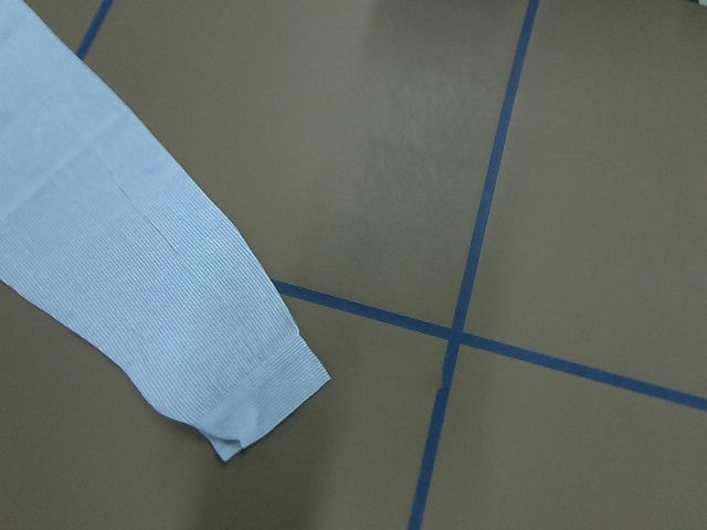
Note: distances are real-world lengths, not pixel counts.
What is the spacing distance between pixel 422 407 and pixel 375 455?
5.2 centimetres

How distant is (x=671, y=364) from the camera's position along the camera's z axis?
42.3cm

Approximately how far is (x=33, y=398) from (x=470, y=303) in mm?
356

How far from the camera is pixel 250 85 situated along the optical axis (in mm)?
477

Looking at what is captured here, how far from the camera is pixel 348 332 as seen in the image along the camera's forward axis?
42.0 cm

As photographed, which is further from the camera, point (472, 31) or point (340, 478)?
point (472, 31)

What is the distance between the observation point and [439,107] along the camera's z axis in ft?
1.567

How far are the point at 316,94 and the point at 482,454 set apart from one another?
0.345 meters

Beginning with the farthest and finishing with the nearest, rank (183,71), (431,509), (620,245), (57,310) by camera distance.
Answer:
(183,71) > (620,245) > (57,310) > (431,509)

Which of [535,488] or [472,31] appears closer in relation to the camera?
[535,488]

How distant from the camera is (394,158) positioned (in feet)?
1.517

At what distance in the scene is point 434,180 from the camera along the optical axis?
0.458m

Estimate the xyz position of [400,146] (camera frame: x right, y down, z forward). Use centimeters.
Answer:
(4.2, -10.7, 46.6)

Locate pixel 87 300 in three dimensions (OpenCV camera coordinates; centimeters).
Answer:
(-21.9, 3.1, 41.9)

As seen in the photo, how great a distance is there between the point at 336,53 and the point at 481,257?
0.238 metres

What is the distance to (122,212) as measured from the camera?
1.443 feet

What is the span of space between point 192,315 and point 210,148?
0.151m

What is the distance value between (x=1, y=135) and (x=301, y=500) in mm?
408

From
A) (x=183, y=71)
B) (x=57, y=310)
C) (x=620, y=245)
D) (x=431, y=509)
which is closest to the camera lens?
(x=431, y=509)

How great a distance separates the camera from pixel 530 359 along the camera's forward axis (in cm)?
42.0

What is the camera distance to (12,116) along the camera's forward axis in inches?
18.09

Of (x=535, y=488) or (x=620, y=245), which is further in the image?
(x=620, y=245)

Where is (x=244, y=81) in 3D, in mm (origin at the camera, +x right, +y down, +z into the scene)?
(-103, -171, 478)
